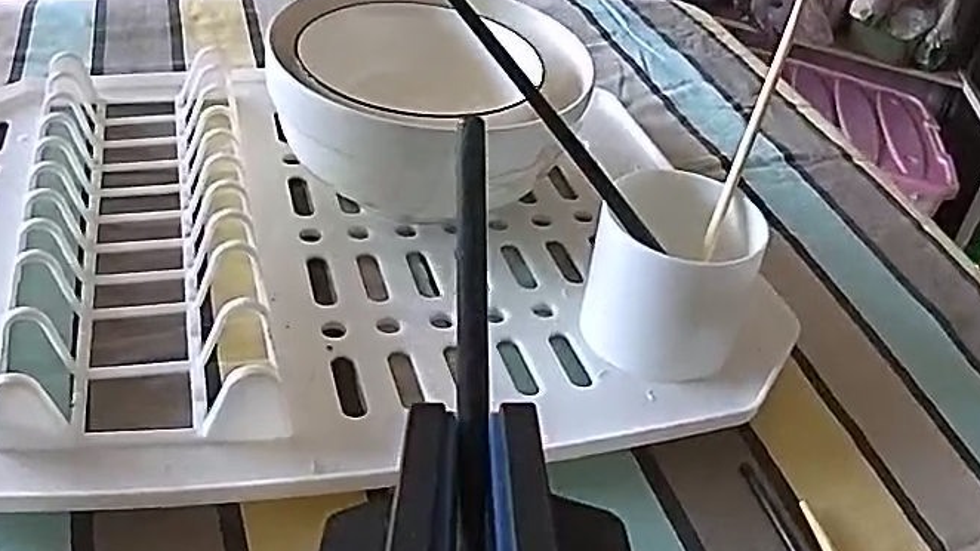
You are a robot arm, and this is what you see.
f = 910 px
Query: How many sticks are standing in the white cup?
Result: There are two sticks standing in the white cup.
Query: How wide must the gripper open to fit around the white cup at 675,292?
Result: 6.5 centimeters.
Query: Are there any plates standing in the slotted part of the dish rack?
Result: No, it's empty
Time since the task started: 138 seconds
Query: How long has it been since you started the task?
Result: 138 seconds
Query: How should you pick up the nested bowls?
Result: Gently by the rim, keeping them level
